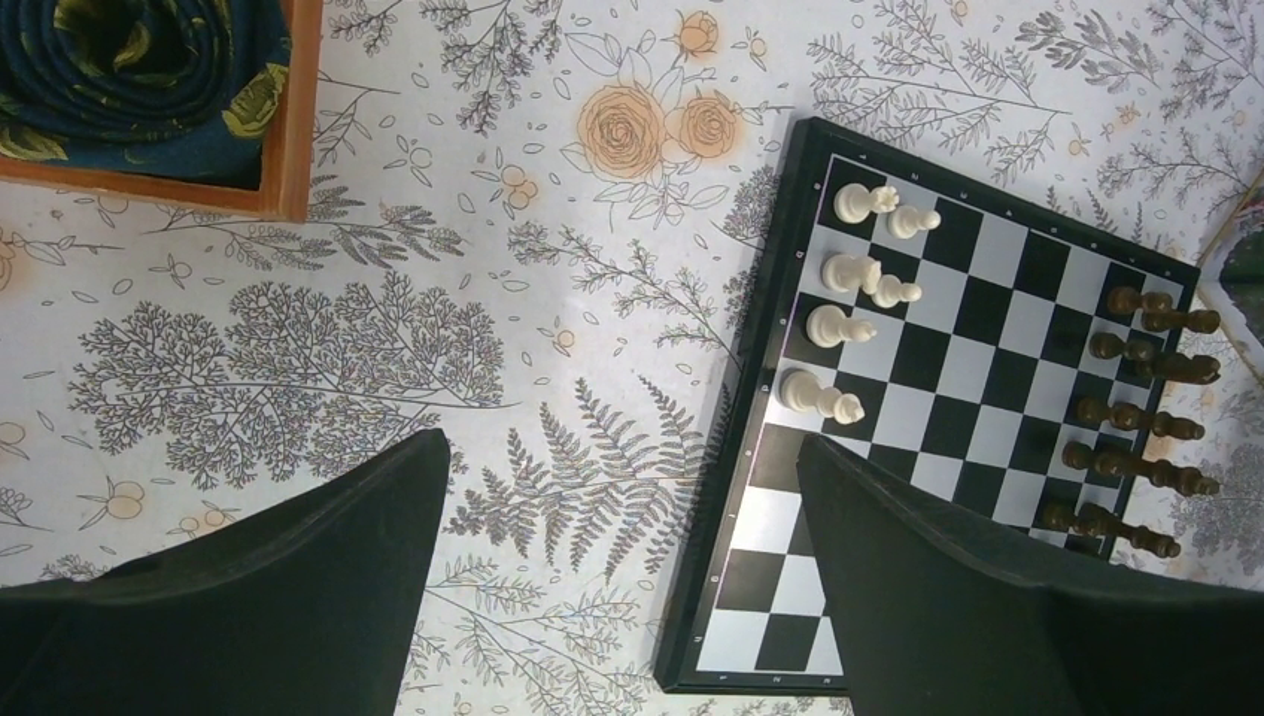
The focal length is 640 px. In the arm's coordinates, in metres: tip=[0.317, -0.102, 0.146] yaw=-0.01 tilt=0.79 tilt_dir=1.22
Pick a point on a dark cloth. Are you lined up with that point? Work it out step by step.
Dark cloth: at (142, 81)
Going straight down, the gripper lands at: (527, 366)
Error right in the picture: about -0.121 m
Error up in the picture: about 0.097 m
Picture right, in the arm's axes = (cos(yaw), sin(yaw)) = (cos(-0.01), sin(-0.01)) = (1.000, -0.010)
Picture up, in the arm's axes = (-sin(yaw), cos(yaw)) = (0.010, 1.000)
Move = error right * picture right + error up * picture up = -0.121 * (1.000, -0.010) + 0.097 * (0.010, 1.000) = (-0.120, 0.098) m
New position = tip + move = (0.317, -0.102) + (-0.120, 0.098) = (0.197, -0.004) m
Length of the move = sqrt((-0.120)^2 + 0.098^2) = 0.155 m
Lined up (within 0.02 m)? 0.155 >= 0.02, so no
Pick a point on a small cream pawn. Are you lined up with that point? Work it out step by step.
Small cream pawn: at (830, 328)
Going straight down, the gripper lands at: (527, 366)
Error right in the picture: about 0.135 m
Error up in the picture: about 0.016 m
Picture right, in the arm's axes = (cos(yaw), sin(yaw)) = (cos(-0.01), sin(-0.01)) = (1.000, -0.010)
Picture up, in the arm's axes = (-sin(yaw), cos(yaw)) = (0.010, 1.000)
Move = error right * picture right + error up * picture up = 0.135 * (1.000, -0.010) + 0.016 * (0.010, 1.000) = (0.135, 0.015) m
New position = tip + move = (0.317, -0.102) + (0.135, 0.015) = (0.452, -0.087) m
Length of the move = sqrt(0.135^2 + 0.015^2) = 0.136 m
Lined up (within 0.02 m)? 0.136 >= 0.02, so no
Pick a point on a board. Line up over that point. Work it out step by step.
Board: at (972, 373)
Going straight down, the gripper lands at: (527, 366)
Error right in the picture: about 0.231 m
Error up in the picture: about -0.010 m
Picture right, in the arm's axes = (cos(yaw), sin(yaw)) = (cos(-0.01), sin(-0.01)) = (1.000, -0.010)
Picture up, in the arm's axes = (-sin(yaw), cos(yaw)) = (0.010, 1.000)
Move = error right * picture right + error up * picture up = 0.231 * (1.000, -0.010) + (-0.010) * (0.010, 1.000) = (0.231, -0.012) m
New position = tip + move = (0.317, -0.102) + (0.231, -0.012) = (0.548, -0.114) m
Length of the move = sqrt(0.231^2 + (-0.012)^2) = 0.231 m
Lined up before the move (within 0.02 m)? 0.231 >= 0.02, so no
